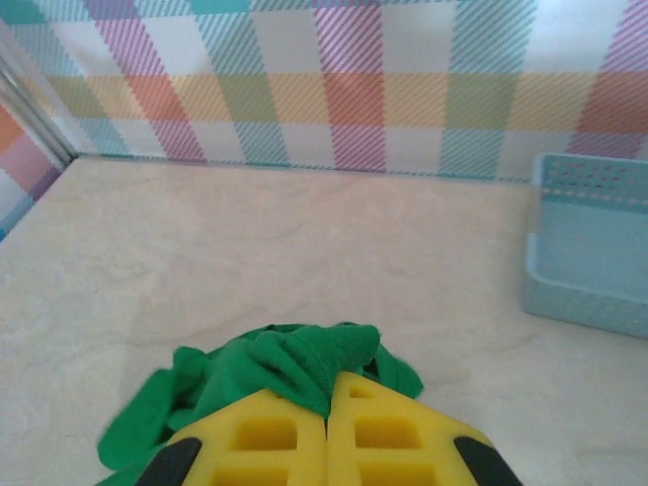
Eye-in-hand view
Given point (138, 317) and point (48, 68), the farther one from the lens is point (48, 68).
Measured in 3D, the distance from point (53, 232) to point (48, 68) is 28.8 centimetres.
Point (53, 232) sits 69.4 centimetres from the camera.
